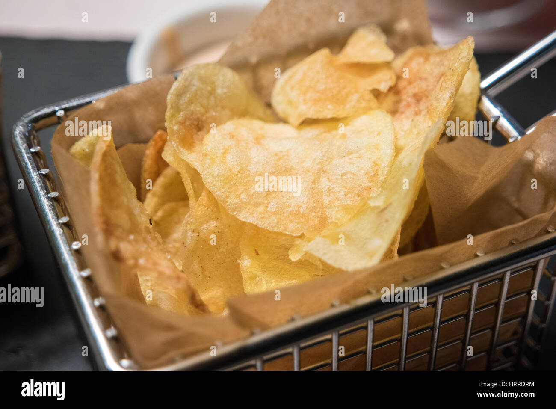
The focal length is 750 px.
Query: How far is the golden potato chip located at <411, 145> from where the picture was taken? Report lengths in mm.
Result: Looks like 171 millimetres.
